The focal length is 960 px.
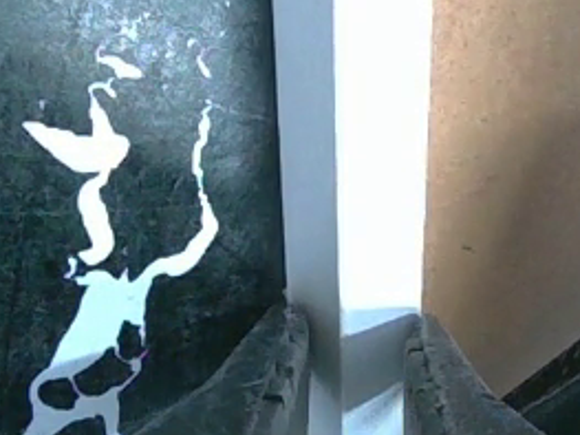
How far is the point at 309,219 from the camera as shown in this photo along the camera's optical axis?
0.136 m

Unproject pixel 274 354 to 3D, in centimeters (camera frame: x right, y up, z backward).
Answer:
(-0.2, -1.7, -12.0)

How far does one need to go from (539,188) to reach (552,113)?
14mm

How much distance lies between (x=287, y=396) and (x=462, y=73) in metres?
0.058

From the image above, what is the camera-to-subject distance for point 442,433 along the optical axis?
0.093 meters

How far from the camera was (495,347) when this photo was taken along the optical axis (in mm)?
176

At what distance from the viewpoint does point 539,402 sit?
150mm

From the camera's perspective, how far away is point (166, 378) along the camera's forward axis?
14.3 cm

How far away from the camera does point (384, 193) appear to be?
0.437ft

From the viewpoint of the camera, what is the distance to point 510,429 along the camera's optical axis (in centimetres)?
9.3

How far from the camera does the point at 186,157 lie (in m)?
0.128

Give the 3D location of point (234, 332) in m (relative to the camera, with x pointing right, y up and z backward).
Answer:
(-0.008, -0.017, -0.147)

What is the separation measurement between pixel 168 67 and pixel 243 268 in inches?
1.38

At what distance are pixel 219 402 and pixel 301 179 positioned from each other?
42mm

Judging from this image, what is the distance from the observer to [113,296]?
0.432 feet

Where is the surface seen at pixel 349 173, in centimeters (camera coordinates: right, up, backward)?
(0.8, 0.6, -12.8)

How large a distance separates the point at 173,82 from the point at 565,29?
6.4 cm
